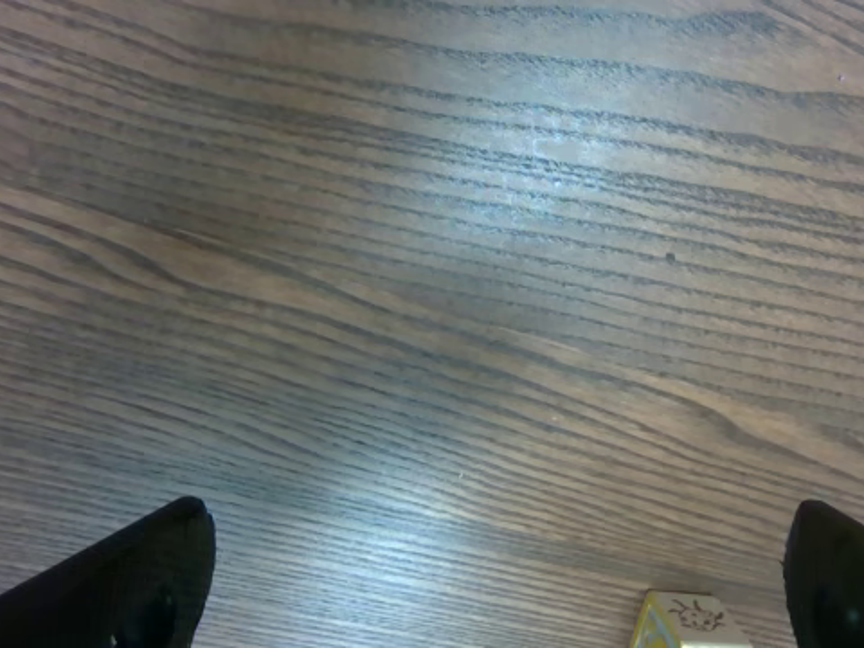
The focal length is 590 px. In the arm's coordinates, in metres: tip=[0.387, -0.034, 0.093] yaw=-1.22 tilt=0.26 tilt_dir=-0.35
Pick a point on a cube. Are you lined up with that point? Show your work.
Cube: pixel (683, 620)
Where the gripper would land: (437, 350)
Error right in the image ≈ 0.090 m
Error up in the image ≈ -0.106 m
Image right, in the arm's axes = (cos(yaw), sin(yaw)) = (cos(-1.22), sin(-1.22)) = (0.344, -0.939)
Image up, in the arm's axes = (-sin(yaw), cos(yaw)) = (0.939, 0.344)
Move = error right × image right + error up × image up = 0.090 × (0.344, -0.939) + (-0.106) × (0.939, 0.344) = (-0.069, -0.121) m
New position = tip + move = (0.387, -0.034) + (-0.069, -0.121) = (0.318, -0.155) m
Length of the move = √((-0.069)² + (-0.121)²) = 0.139 m
Lined up (within 0.02 m)? 0.139 ≥ 0.02, so no
